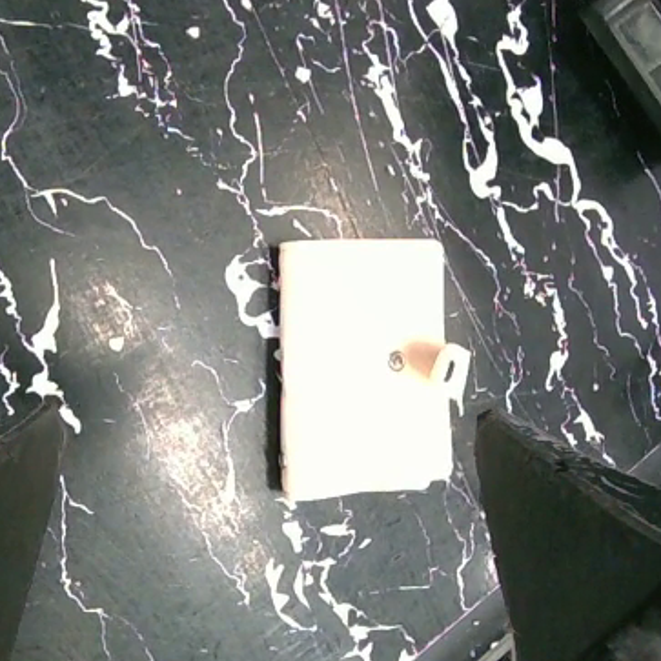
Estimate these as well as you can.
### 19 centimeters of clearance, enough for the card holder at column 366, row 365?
Yep

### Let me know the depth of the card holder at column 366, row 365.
Approximately 0.295 meters

